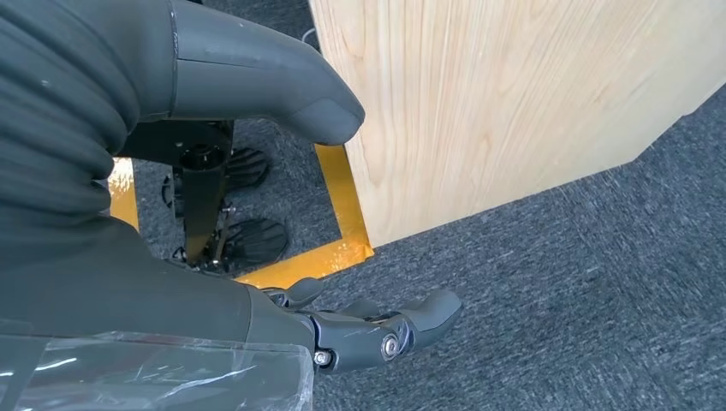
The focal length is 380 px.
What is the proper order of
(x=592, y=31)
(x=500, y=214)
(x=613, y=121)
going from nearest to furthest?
(x=592, y=31) < (x=613, y=121) < (x=500, y=214)

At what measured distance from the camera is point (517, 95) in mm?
445

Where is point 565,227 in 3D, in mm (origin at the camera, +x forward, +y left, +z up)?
(795, -422, -49)

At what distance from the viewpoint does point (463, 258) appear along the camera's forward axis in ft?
2.583

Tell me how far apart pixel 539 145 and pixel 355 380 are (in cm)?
52.1

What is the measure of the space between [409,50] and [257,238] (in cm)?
58.3

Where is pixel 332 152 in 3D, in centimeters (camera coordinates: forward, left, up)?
(91.0, 7.2, 12.1)

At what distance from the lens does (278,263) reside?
31.94 inches

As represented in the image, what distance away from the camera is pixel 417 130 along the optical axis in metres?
0.446

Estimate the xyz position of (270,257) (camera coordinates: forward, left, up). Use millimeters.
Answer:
(797, 191, -111)

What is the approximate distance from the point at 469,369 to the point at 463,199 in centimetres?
31.4

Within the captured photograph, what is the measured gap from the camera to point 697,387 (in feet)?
2.168

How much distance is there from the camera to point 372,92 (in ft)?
1.195

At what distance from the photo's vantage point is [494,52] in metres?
0.366

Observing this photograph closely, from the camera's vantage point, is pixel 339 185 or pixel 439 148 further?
pixel 339 185

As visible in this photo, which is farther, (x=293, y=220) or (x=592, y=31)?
(x=293, y=220)

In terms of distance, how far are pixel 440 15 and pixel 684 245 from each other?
0.773m

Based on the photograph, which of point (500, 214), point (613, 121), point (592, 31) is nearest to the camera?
point (592, 31)

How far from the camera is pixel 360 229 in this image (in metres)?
0.826

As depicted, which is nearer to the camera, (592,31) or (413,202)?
(592,31)

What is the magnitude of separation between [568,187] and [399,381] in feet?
1.769

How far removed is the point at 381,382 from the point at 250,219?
426mm

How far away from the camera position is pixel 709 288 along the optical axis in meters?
0.722
